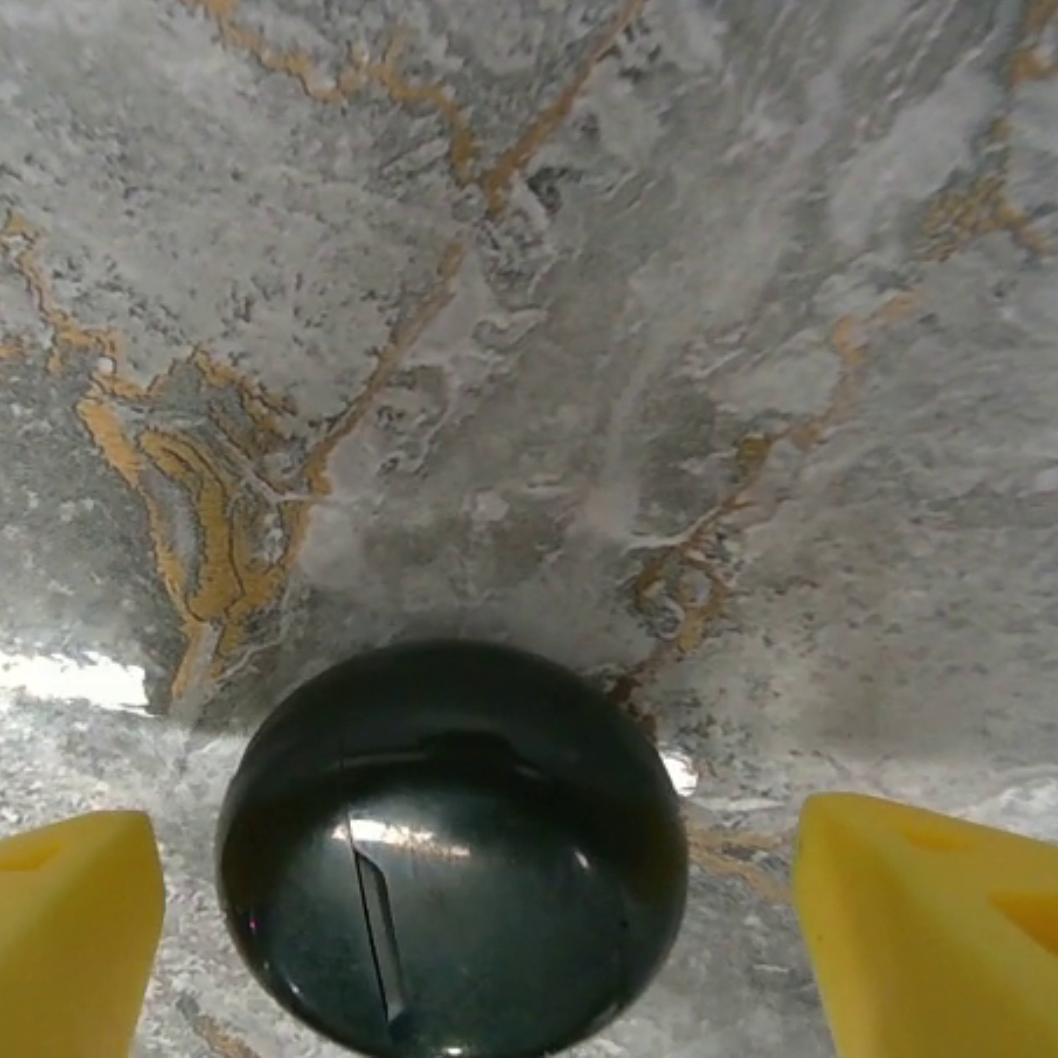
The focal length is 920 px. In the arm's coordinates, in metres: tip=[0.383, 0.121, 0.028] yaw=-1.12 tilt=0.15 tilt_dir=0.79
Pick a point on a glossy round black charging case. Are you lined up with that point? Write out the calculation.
Glossy round black charging case: pixel (454, 848)
Going straight down, the gripper lands at: (475, 843)
Offset right in the image ≈ -0.001 m
Offset up in the image ≈ 0.004 m
Image right, in the arm's axes = (cos(yaw), sin(yaw)) = (cos(-1.12), sin(-1.12)) = (0.436, -0.900)
Image up, in the arm's axes = (-sin(yaw), cos(yaw)) = (0.900, 0.436)
Move = offset right · image right + offset up · image up = -0.001 · (0.436, -0.900) + 0.004 · (0.900, 0.436) = (0.003, 0.003) m
Goal = tip + move = (0.383, 0.121) + (0.003, 0.003) = (0.386, 0.124) m
Length of the move = √(0.003² + 0.003²) = 0.004 m
Lined up (within 0.02 m)? 0.004 < 0.02, so yes
